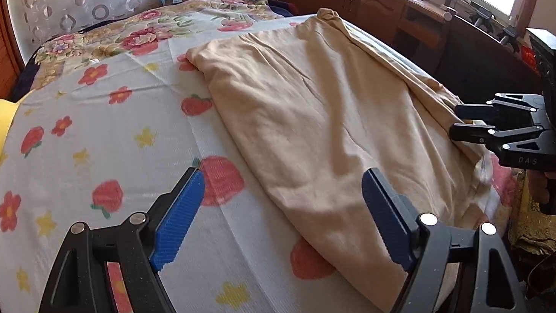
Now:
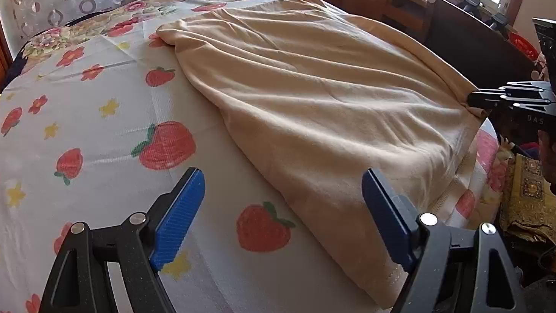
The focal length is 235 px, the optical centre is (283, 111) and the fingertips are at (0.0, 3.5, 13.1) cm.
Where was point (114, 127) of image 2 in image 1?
[154, 159]
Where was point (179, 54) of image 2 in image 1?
[214, 81]
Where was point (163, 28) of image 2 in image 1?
[194, 51]
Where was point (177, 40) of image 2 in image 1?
[211, 66]
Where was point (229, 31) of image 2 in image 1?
[258, 57]
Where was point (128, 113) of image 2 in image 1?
[167, 144]
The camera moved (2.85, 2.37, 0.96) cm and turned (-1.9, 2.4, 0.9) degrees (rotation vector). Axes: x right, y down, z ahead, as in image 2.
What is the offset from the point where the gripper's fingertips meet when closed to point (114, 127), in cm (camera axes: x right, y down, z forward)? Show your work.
Same point in image 1: (154, 159)
Lens distortion: too large to triangulate
Estimated depth ≈ 16.6 cm
Right of the camera ≈ -14.7 cm
Down from the camera ≈ 1.4 cm
From the fingertips = (right, down, depth) - fingertips = (-14.7, 1.4, 16.6) - (0.0, 3.5, 13.1) = (-14.7, -2.1, 3.5) cm
Is that point where the fingertips would close? no
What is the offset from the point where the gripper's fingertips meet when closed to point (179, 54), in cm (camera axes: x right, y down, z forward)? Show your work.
Same point in image 1: (214, 81)
Lens distortion: too large to triangulate
Estimated depth ≈ 24.2 cm
Right of the camera ≈ -11.8 cm
Down from the camera ≈ -6.4 cm
From the fingertips = (right, down, depth) - fingertips = (-11.8, -6.4, 24.2) - (0.0, 3.5, 13.1) = (-11.8, -9.9, 11.1) cm
Is that point where the fingertips would close? no
